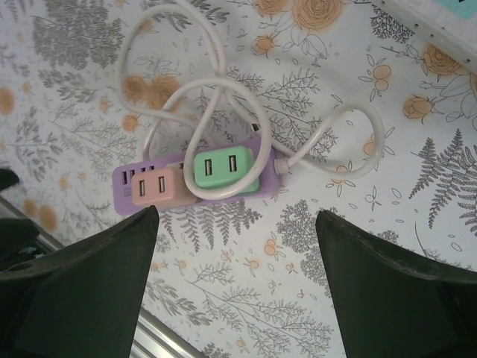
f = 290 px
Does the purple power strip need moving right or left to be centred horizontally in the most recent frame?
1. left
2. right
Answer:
2
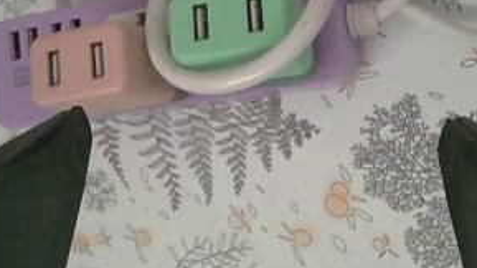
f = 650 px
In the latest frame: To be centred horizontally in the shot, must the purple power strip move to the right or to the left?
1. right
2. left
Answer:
1
